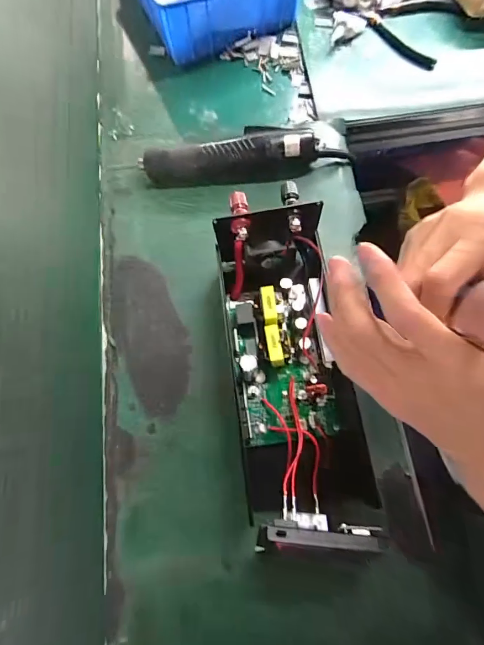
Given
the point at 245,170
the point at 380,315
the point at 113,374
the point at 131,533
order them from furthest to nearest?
the point at 245,170
the point at 113,374
the point at 131,533
the point at 380,315

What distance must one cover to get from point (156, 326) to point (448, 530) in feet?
1.10

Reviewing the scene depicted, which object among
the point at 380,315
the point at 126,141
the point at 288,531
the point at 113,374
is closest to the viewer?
the point at 380,315

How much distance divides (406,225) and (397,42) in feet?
1.98

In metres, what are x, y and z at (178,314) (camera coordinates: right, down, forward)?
(-0.067, -0.008, 0.389)

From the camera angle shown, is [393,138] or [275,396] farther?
[393,138]

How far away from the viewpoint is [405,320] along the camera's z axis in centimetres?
19.8

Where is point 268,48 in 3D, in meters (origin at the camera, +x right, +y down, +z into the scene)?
(0.037, -0.376, 0.504)

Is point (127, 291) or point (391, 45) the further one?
point (391, 45)

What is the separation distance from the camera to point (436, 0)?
19.92 inches

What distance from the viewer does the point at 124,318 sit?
38.5 cm

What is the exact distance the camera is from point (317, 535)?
0.24 meters

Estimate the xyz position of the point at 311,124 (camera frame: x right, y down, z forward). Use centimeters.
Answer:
(8.8, -24.9, 46.1)

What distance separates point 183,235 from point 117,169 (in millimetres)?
125

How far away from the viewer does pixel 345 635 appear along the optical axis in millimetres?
293

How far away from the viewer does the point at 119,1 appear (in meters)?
0.55

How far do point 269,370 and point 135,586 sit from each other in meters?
0.21

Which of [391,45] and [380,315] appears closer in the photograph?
[380,315]

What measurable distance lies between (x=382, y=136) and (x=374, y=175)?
1.892ft

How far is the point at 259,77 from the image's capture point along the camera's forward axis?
19.44 inches

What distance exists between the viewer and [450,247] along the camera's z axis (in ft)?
0.71

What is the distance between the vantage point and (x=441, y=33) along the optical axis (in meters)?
0.50

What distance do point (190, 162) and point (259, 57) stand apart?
0.21 meters
